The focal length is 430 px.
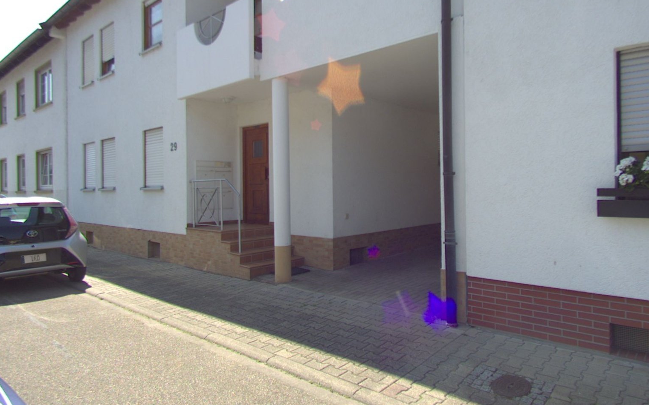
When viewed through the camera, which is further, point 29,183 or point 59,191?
point 29,183

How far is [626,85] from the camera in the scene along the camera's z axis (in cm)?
346

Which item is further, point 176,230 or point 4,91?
point 4,91

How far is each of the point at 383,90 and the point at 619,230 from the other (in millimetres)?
4775

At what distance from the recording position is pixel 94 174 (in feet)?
38.5

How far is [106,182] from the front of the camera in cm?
1119

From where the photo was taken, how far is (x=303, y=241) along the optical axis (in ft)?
25.6

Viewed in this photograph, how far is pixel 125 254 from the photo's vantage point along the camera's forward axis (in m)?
10.3

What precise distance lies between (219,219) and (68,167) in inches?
281

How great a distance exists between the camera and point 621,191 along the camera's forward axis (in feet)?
11.2

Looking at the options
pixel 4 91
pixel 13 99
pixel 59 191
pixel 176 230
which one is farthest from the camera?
pixel 4 91

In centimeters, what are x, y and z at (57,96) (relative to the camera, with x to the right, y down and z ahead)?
(-841, -325, 1360)

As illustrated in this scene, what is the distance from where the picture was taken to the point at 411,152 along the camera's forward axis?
9178 mm

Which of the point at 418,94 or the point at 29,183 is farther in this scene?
the point at 29,183

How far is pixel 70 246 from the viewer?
7.21 meters

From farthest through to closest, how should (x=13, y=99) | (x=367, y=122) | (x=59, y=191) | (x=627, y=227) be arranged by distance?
(x=13, y=99), (x=59, y=191), (x=367, y=122), (x=627, y=227)

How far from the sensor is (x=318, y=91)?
7494 millimetres

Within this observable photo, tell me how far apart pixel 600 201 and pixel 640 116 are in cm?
76

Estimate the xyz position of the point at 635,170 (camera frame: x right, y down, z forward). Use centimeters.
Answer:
(253, -25, 337)

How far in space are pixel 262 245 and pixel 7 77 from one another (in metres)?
16.6

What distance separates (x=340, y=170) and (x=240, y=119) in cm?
286

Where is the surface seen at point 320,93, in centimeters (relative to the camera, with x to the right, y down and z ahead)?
(-6, -188, 747)

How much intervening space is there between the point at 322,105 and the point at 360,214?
2047mm
